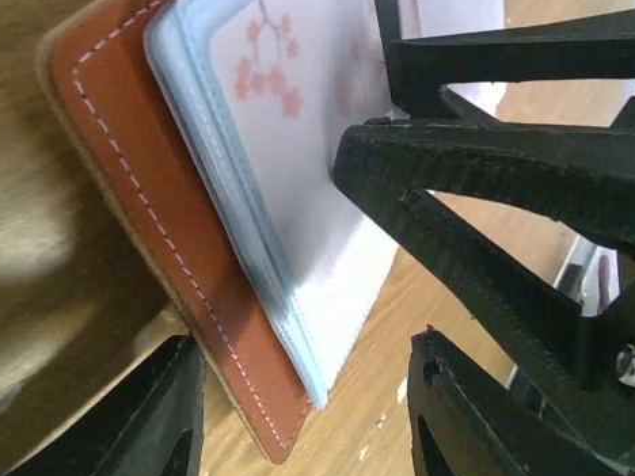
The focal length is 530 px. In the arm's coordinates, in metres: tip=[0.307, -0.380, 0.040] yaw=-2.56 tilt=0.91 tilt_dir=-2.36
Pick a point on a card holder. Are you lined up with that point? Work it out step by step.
Card holder: pixel (116, 110)
Where the gripper would land if it went straight down: (266, 345)
Error right in the image ~ -0.027 m
Error up in the image ~ 0.049 m
Image right, in the arm's axes = (cos(yaw), sin(yaw)) = (cos(-2.56), sin(-2.56)) = (-0.836, -0.549)
Image up, in the arm's axes = (-sin(yaw), cos(yaw)) = (0.549, -0.836)
Move = error right * image right + error up * image up = -0.027 * (-0.836, -0.549) + 0.049 * (0.549, -0.836) = (0.049, -0.026) m
New position = tip + move = (0.307, -0.380) + (0.049, -0.026) = (0.356, -0.406) m
Distance to move = sqrt(0.049**2 + (-0.026)**2) = 0.055 m
Lined up (within 0.02 m)? 0.055 >= 0.02, so no
